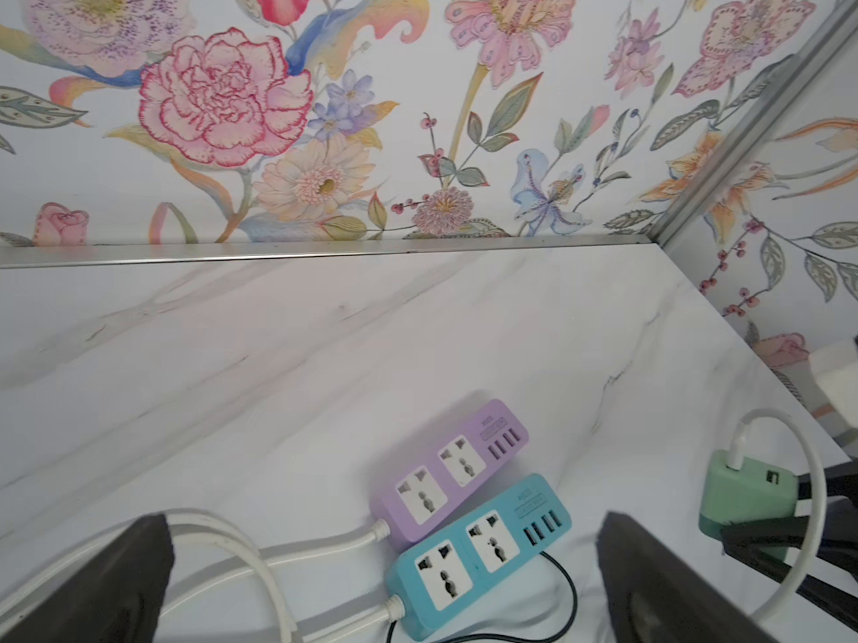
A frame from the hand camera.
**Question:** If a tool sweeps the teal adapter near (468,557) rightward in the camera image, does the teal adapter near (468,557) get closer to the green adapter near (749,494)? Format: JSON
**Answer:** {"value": "yes"}

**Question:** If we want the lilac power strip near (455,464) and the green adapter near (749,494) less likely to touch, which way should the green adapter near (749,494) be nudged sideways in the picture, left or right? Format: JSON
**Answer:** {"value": "right"}

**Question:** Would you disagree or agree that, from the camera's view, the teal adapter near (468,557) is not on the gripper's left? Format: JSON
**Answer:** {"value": "agree"}

